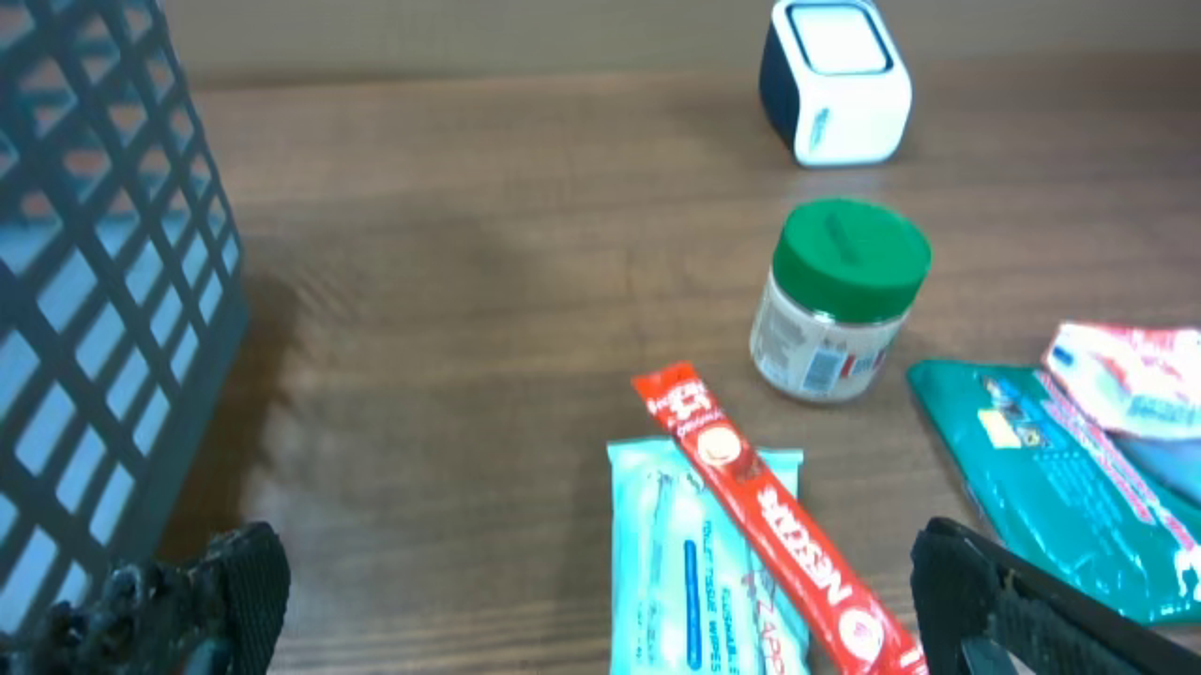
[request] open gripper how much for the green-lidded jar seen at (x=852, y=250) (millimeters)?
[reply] 62 millimeters
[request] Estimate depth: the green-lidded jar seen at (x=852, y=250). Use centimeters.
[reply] 26.9 centimeters
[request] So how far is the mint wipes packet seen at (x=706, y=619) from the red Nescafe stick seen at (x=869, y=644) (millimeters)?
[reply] 54 millimeters
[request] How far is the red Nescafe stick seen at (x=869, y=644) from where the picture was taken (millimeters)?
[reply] 201 millimeters
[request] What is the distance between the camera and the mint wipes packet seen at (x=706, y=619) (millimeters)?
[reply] 207 millimeters
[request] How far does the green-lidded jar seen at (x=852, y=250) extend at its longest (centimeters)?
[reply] 10.0 centimeters
